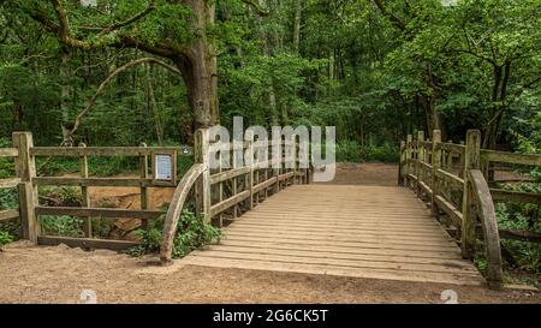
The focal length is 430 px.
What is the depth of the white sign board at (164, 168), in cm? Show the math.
Endpoints: (163, 154), (163, 180)
True size ≈ 36.1 cm
Size in pixels = 180 − 154 = 26 px
Depth = focal length × true size ÷ size in pixels = 430 × 36.1 ÷ 26 = 597.0 cm
